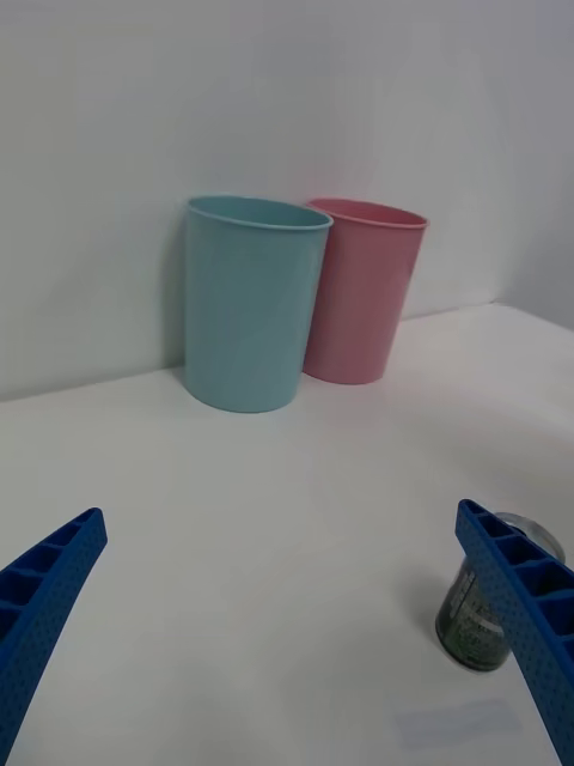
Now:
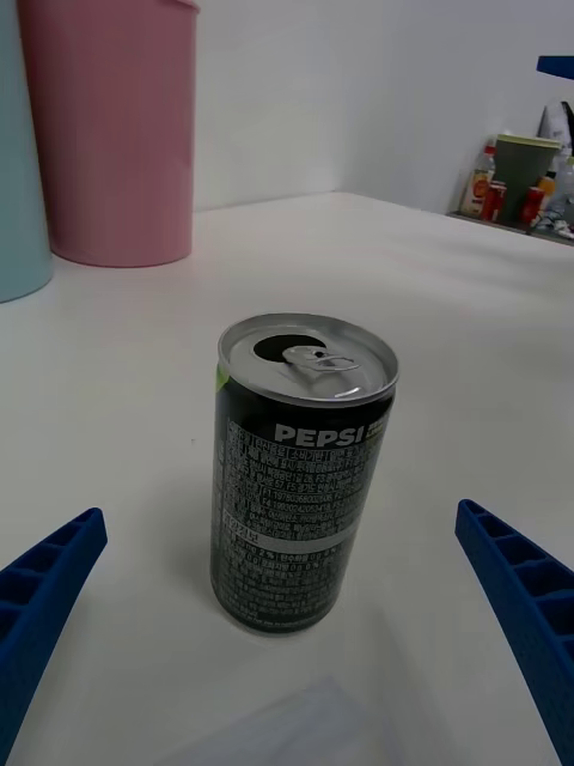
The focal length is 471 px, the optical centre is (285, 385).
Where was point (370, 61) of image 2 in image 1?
[543, 200]
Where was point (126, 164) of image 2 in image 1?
[361, 321]
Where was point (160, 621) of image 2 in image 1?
[412, 647]
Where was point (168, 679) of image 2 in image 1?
[421, 676]
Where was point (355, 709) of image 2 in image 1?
[517, 719]
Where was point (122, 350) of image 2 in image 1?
[356, 461]
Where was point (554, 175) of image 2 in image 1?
out of view
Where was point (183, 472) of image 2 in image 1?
[410, 561]
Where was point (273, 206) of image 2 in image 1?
[441, 319]
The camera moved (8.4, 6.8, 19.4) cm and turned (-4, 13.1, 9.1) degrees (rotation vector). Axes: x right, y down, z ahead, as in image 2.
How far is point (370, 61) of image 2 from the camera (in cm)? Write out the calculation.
Same point in image 1: (543, 200)
Lens distortion: small
Without the rotation = (543, 200) rotated by (4, -13.1, -9.1) degrees = (391, 150)
Disparity in y = 150 - 61 = 89 px
Pixels from centre = 150 - 385 = -235 px
Depth = (focal length * move down - pixels from centre * move ahead) / disparity = (471 * 6.8 - (-235) * 19.4) / 89 = (3202.8 - (-4559)) / 89 = 7761.8 / 89 = 87.2 cm
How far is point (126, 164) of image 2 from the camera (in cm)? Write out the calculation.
Same point in image 1: (361, 321)
Lens distortion: small
Without the rotation = (361, 321) rotated by (4, -13.1, -9.1) degrees = (240, 285)
Disparity in y = 285 - 164 = 121 px
Pixels from centre = 285 - 385 = -100 px
Depth = (focal length * move down - pixels from centre * move ahead) / disparity = (471 * 6.8 - (-100) * 19.4) / 121 = (3202.8 - (-1940)) / 121 = 5142.8 / 121 = 42.5 cm
